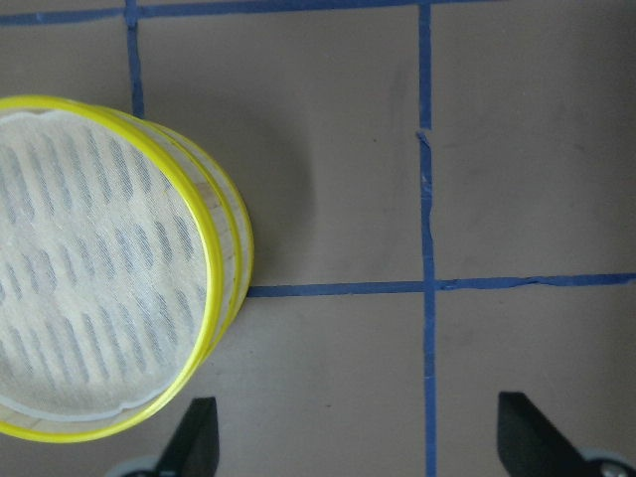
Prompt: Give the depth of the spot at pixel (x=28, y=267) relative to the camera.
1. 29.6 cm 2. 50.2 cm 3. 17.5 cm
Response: 1.

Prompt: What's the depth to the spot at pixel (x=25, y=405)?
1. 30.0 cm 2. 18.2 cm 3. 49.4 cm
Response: 1.

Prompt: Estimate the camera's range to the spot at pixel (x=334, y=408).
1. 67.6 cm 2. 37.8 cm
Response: 2.

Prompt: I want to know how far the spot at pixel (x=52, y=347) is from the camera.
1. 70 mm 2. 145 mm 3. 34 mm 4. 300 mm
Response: 4.

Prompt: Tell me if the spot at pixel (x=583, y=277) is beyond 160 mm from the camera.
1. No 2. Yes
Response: 2.

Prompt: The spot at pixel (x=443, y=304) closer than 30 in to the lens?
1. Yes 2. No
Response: 1.

